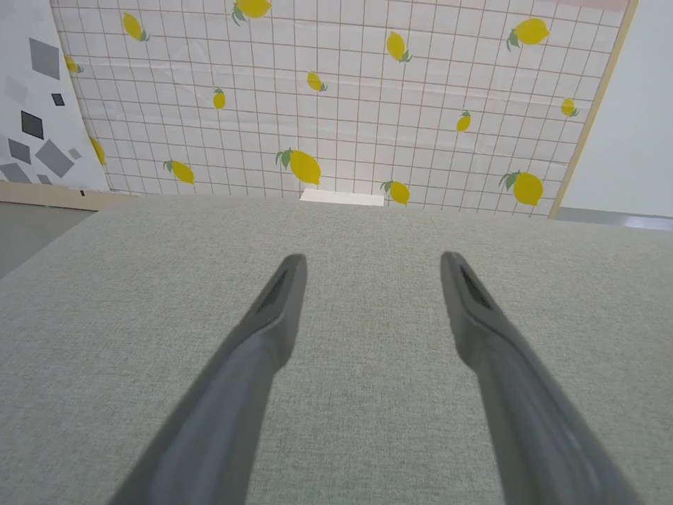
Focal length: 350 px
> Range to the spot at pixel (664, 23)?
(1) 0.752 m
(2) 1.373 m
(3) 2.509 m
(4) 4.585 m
(1)
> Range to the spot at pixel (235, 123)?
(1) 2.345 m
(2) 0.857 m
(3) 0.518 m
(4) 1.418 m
(2)
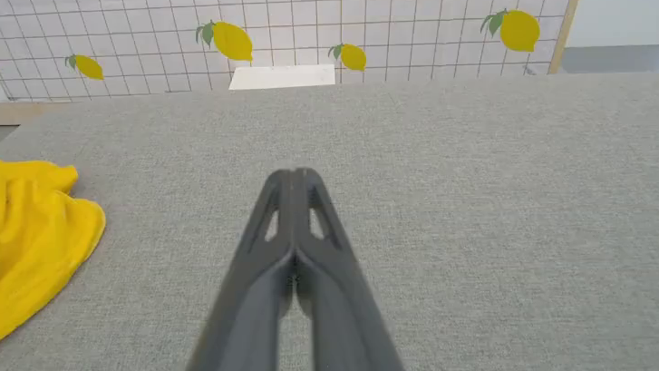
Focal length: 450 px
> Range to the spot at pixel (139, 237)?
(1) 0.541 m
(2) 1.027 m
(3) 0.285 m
(3)
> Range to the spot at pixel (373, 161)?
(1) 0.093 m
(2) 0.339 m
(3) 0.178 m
(2)
